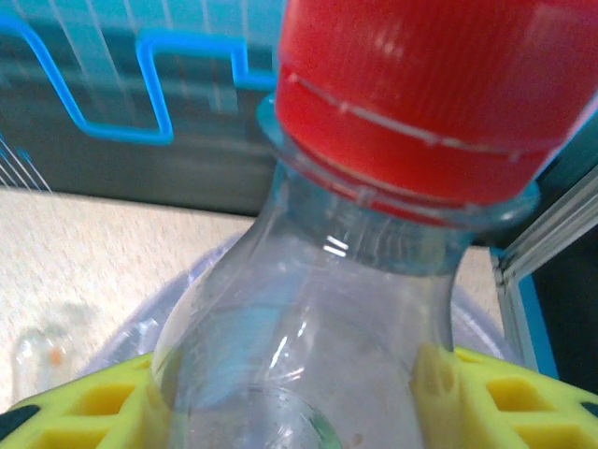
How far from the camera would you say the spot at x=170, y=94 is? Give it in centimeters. 42.0 centimeters
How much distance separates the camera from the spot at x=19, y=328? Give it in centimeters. 48.2 centimeters
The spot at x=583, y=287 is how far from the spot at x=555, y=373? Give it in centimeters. 12.8 centimeters
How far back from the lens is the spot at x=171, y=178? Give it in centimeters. 54.4 centimeters
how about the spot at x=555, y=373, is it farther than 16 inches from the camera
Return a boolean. true
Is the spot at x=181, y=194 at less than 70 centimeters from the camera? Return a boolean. true
